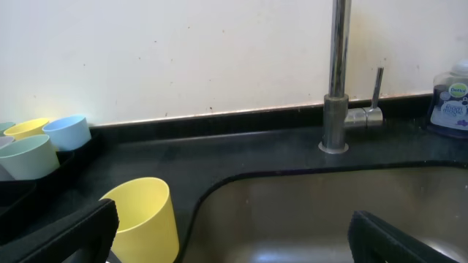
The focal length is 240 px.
How far to go forward till I'm level with the faucet near [336, 73]? Answer in a sentence.
Answer:
It's 29.5 cm.
Lateral shift needed to align the end effector with the faucet near [336, 73]? Tell me briefly.
Answer:
Best guess: 13.7 cm right.
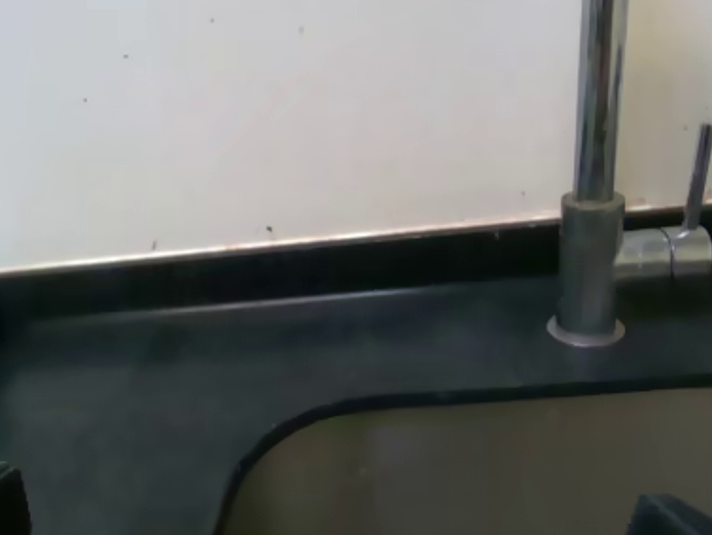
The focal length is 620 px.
How far to go forward till I'm level with the faucet near [593, 138]? Answer in a sentence.
Answer:
It's 29.5 cm.
Lateral shift needed to align the end effector with the faucet near [593, 138]? Tell me briefly.
Answer:
Best guess: 13.7 cm right.
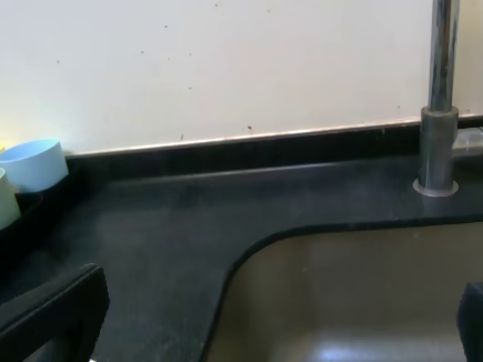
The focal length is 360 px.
How far to go forward till I'm level with the tap near [438, 149]? Answer in a sentence.
Answer:
It's 26.7 cm.
Lateral shift needed to align the end effector with the tap near [438, 149]? Tell me briefly.
Answer:
Best guess: 14.3 cm right.
